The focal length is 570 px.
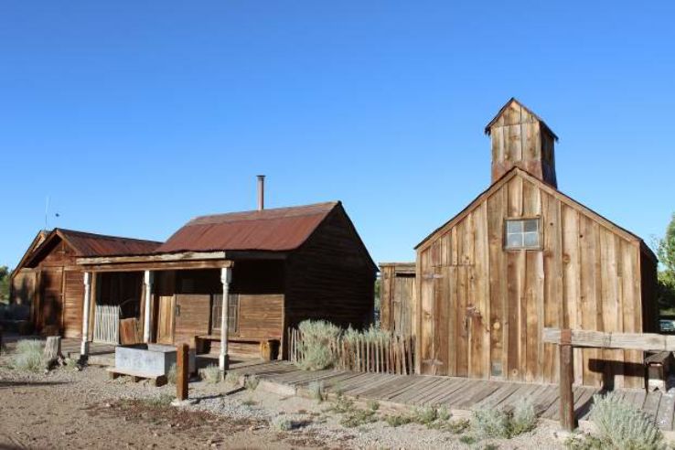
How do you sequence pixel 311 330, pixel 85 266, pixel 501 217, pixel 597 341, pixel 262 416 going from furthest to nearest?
pixel 85 266
pixel 311 330
pixel 501 217
pixel 262 416
pixel 597 341

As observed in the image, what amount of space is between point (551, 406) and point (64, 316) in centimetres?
1948

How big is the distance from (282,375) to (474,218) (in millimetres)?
5522

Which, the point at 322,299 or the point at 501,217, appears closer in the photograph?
the point at 501,217

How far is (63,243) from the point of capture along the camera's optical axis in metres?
23.0

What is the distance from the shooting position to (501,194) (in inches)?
481

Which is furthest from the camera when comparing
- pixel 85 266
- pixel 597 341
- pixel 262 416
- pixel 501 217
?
pixel 85 266

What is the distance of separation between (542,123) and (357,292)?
356 inches

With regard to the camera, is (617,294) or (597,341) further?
(617,294)

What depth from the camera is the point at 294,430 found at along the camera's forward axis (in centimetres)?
906

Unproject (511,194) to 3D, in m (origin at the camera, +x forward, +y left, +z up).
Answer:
(12.10, -3.71, 0.65)

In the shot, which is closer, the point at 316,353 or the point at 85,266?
the point at 316,353

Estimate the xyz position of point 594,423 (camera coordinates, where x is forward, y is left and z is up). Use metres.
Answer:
(7.91, -3.57, -2.76)

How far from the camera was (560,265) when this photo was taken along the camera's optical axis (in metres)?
11.4

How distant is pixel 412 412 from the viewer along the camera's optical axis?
942 centimetres

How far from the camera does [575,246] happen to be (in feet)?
37.0

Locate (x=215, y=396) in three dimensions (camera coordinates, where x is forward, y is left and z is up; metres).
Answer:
(11.62, 2.50, -3.51)

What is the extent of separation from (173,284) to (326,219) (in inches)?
218

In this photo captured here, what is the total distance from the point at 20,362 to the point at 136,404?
6268mm

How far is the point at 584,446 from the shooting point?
758cm

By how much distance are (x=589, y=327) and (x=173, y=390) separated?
8786 millimetres

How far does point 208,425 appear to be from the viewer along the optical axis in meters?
9.46

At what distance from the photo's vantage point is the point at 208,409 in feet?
34.7
